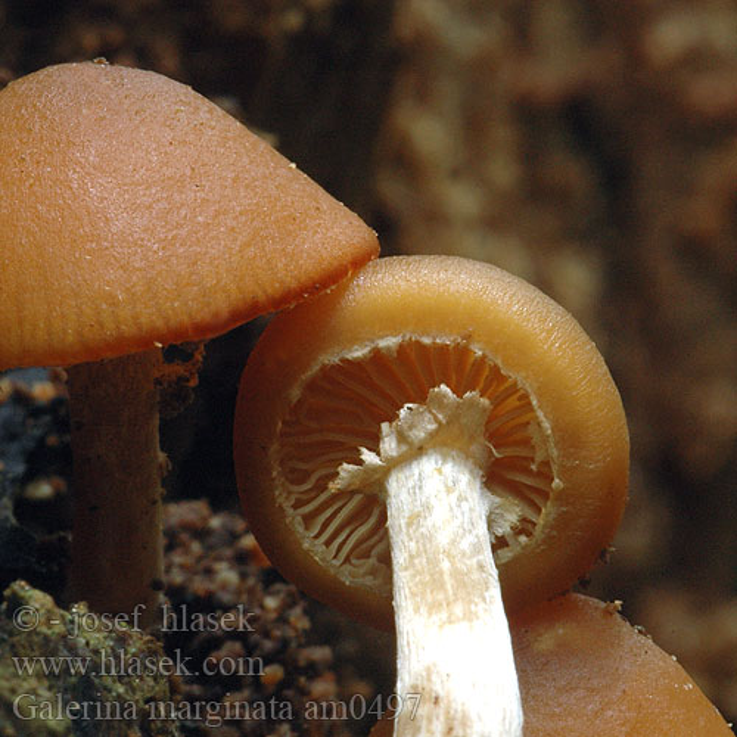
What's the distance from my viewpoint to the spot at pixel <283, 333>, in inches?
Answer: 2.5 in
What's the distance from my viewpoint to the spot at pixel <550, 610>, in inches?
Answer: 2.6 in
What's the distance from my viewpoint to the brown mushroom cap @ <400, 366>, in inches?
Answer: 2.6 in
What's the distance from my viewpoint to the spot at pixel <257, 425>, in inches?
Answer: 2.6 in
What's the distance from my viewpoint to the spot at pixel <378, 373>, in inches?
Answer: 2.6 in
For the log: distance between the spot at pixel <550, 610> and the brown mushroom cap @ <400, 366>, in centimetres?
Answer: 1.5 cm
